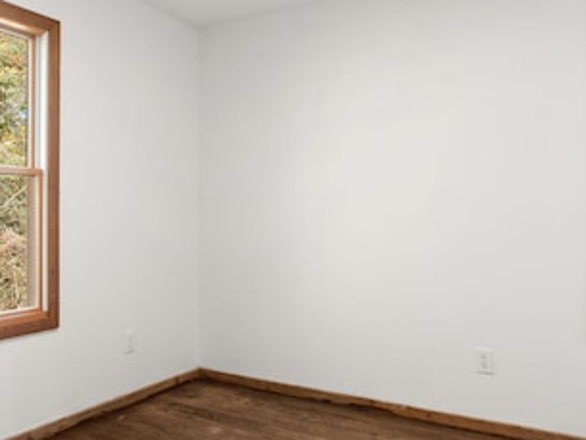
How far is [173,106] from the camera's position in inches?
161

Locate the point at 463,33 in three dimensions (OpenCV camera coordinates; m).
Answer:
(1.00, -1.11, 3.40)

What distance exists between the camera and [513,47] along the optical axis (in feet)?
10.8

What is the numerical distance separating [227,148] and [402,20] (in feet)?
5.02

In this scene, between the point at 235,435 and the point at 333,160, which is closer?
the point at 235,435

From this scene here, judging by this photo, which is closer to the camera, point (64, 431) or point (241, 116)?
point (64, 431)

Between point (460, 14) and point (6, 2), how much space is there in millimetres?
2572

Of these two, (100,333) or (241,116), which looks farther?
(241,116)

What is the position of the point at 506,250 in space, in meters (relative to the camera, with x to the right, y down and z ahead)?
(1.21, 0.18, 3.29)

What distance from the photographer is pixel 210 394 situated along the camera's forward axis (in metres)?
3.89

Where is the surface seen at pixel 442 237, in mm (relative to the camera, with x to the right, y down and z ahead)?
(895, 106, 3452)

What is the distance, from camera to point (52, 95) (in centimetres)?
307

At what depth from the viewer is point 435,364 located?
3465 millimetres

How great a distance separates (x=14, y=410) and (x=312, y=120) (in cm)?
258

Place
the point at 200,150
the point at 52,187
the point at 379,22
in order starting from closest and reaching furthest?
the point at 52,187
the point at 379,22
the point at 200,150

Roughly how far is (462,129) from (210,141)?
188cm

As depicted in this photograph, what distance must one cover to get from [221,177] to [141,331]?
1299 millimetres

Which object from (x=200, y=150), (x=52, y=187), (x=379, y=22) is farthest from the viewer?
(x=200, y=150)

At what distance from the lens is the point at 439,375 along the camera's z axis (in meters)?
3.45

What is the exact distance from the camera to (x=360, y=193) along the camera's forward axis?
3708 mm

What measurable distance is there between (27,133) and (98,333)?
129 centimetres

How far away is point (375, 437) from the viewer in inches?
125

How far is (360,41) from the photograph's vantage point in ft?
12.2
